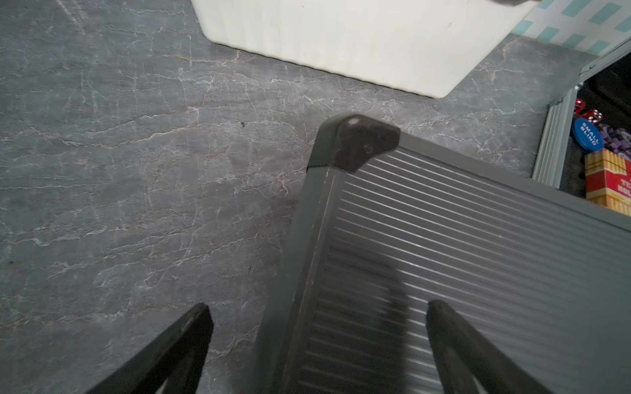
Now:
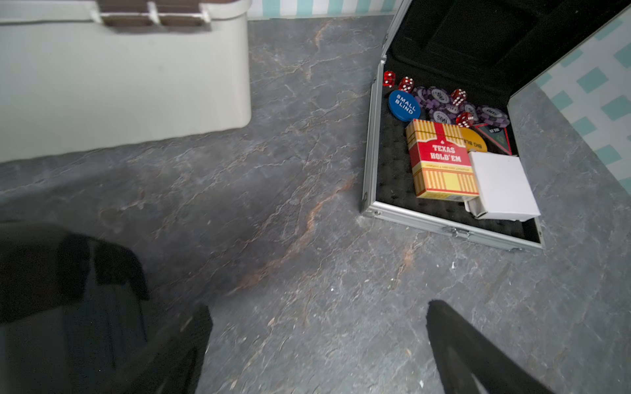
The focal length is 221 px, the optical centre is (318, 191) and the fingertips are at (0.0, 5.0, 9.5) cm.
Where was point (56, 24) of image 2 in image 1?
out of view
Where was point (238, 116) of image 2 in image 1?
[444, 89]
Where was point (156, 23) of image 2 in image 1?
out of view
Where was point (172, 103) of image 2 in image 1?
[422, 55]
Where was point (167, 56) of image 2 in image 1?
[464, 15]
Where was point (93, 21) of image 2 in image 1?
out of view
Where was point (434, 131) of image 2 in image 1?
[624, 167]
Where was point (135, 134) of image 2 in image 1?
[372, 71]
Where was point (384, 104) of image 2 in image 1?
[567, 126]
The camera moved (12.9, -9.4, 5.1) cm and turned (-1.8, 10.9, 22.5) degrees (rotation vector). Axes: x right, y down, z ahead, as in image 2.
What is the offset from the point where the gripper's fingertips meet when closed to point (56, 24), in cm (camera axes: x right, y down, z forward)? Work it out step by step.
Match in image 1: out of view, so can't triangulate
Depth by eye ≈ 11.4 cm
Right of the camera ≈ -13.6 cm
Down from the camera ≈ -8.1 cm
From the fingertips = (right, down, depth) − fingertips = (-13.6, -8.1, 11.4) − (0.0, 5.0, 9.5) = (-13.6, -13.1, 1.9) cm
Would the fingertips close on that exact spot? no
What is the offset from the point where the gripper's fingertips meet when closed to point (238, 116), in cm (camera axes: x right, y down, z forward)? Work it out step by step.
Match in image 1: (444, 89)
Lens distortion: small
Corrected for the turn = (444, 89) rotated by (1.8, -10.9, -22.5) degrees = (350, 57)
Shift in x = 350 − 238 = 112 px
Pixels from centre = 350 − 318 = 32 px
Depth = (focal length × move right − pixels from centre × move ahead) / shift = (221 × 12.9 − 32 × 5.1) / 112 = (2850.9 − 163.2) / 112 = 2687.7 / 112 = 24.0 cm
Right of the camera ≈ -8.7 cm
Down from the camera ≈ -7.6 cm
From the fingertips = (right, down, depth) − fingertips = (-8.7, -7.6, 24.0) − (0.0, 5.0, 9.5) = (-8.7, -12.6, 14.5) cm
Would the fingertips close on that exact spot? no
